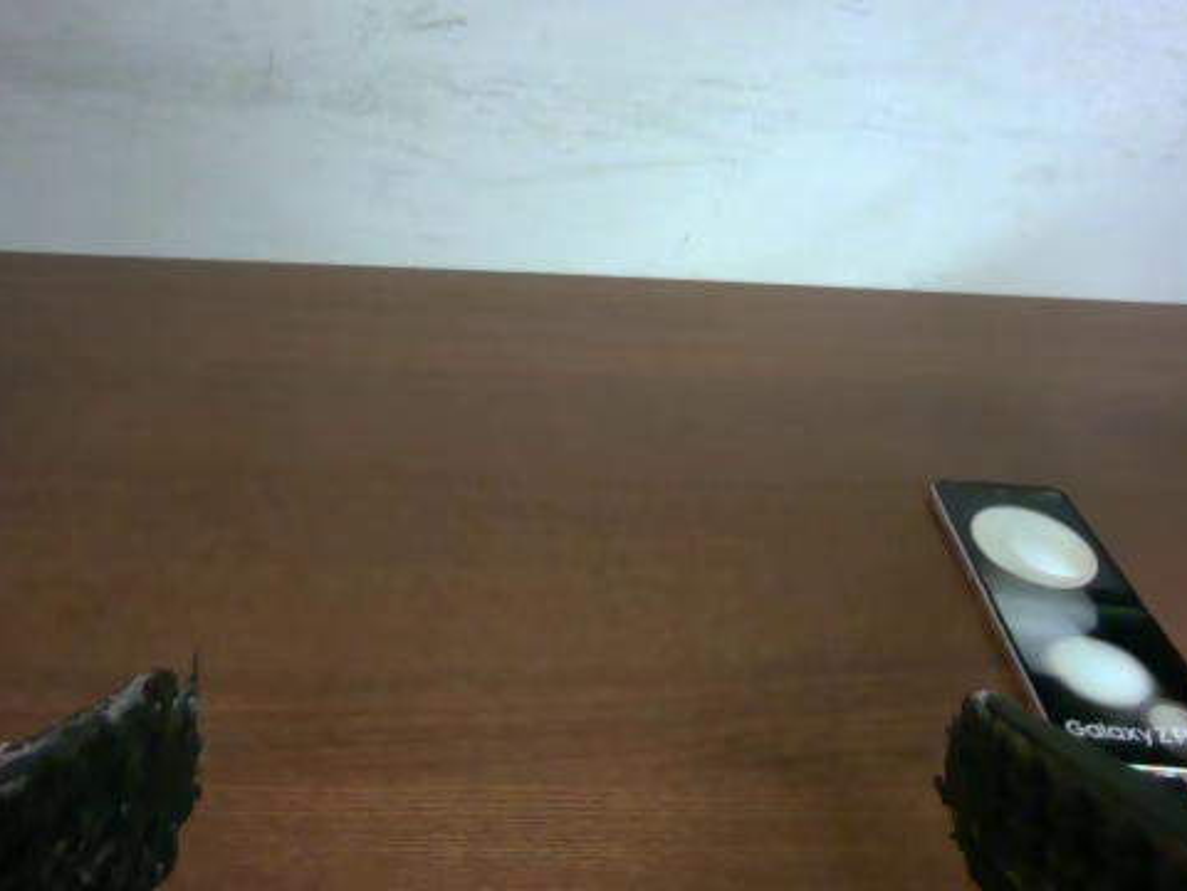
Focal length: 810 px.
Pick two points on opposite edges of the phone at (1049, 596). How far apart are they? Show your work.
Real span ≈ 16.5 cm
Opposite edges: (969, 483), (1177, 775)
Span in the image = √((1177 − 969)² + (775 − 483)²) = 359 px
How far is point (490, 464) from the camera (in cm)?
41.9
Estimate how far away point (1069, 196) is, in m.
0.61
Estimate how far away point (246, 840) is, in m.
0.25
